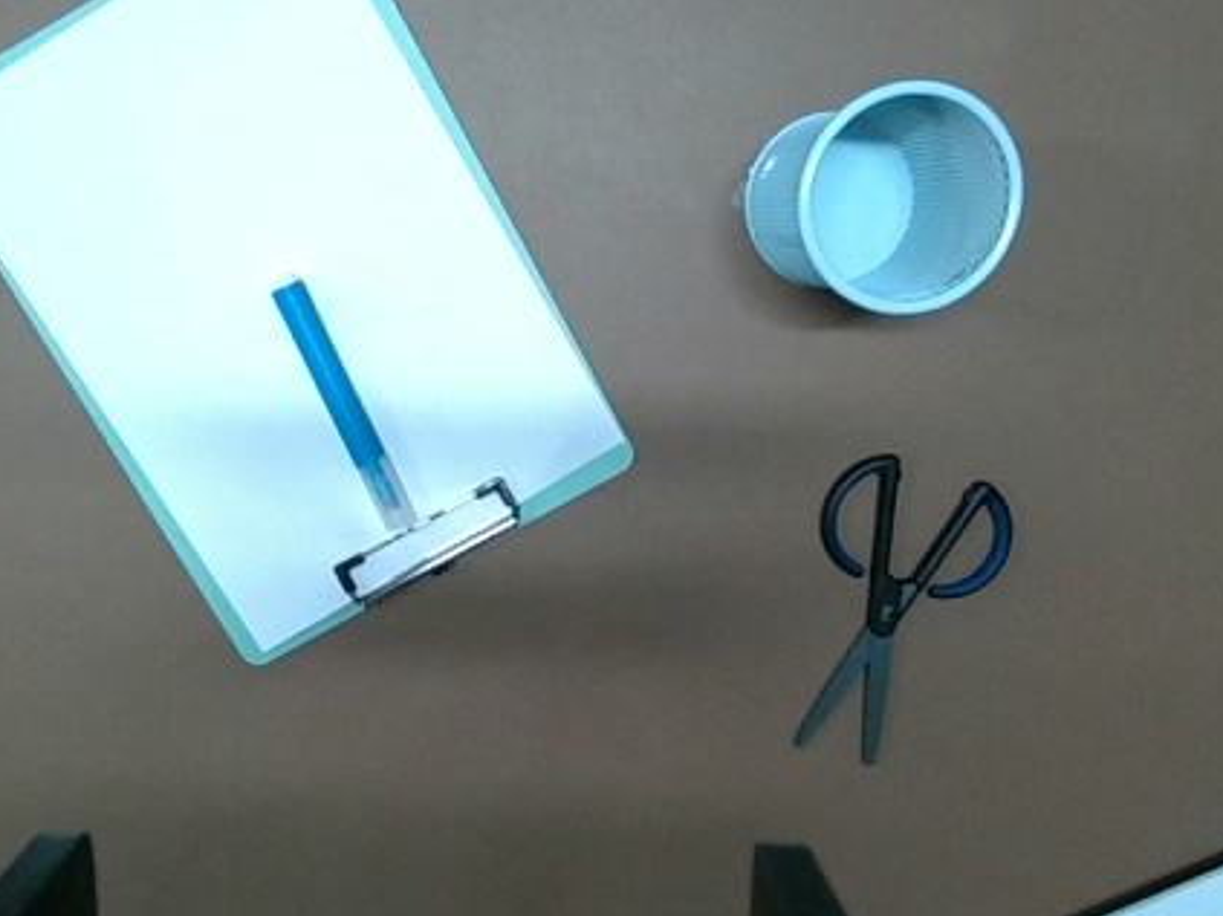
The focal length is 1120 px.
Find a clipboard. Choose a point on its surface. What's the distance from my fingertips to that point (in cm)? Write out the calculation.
Where the fingertips would meet: pixel (433, 871), depth ≈ 16.4 cm
Clipboard: pixel (226, 128), depth ≈ 51.7 cm
Ahead = object depth - fingertip depth = 51.7 - 16.4 = 35.3 cm
Right of the fingertips ≈ -11.9 cm
Down from the fingertips ≈ -21.5 cm
Total distance = √(ahead² + right² + down²) = √(35.3² + (-11.9)² + (-21.5)²) = 43.0 cm
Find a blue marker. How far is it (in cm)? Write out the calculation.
Location: (357, 429)
Edges: (286, 286), (404, 528)
Span in pixels = √((404 - 286)² + (528 - 286)²) = 269 px
Real span ≈ 12.9 cm
Distance from the camera = focal length × real span / span in pixels = 1120 × 12.9 / 269 = 53.7 cm
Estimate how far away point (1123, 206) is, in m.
0.537
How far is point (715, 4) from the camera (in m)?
0.514
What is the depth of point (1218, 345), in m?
0.551
